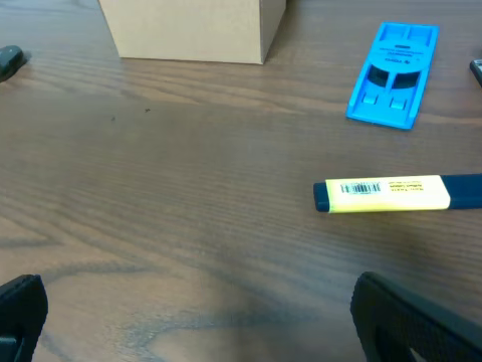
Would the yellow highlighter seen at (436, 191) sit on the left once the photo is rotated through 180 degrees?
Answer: Yes.
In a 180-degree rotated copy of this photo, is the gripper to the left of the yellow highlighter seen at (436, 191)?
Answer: No.
